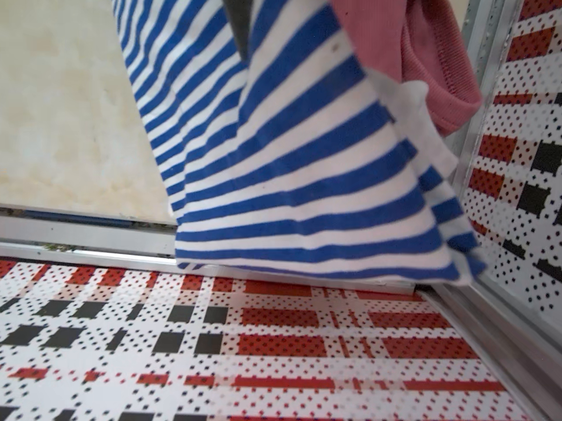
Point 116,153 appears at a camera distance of 243 mm.
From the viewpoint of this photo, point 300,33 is 68 mm away.
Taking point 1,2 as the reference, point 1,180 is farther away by 37 mm.
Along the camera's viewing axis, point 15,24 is 213 mm out.
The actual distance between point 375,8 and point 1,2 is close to 266 mm.
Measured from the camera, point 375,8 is 183 mm away.
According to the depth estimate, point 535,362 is 186 mm from the camera.
